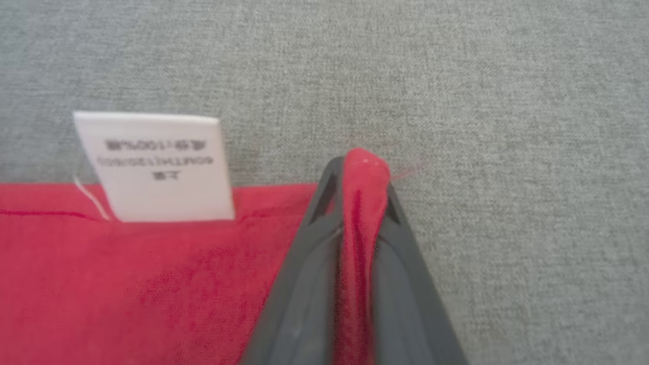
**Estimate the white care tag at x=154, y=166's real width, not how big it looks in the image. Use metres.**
0.027 m.

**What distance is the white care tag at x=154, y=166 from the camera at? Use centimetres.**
7.7 cm.

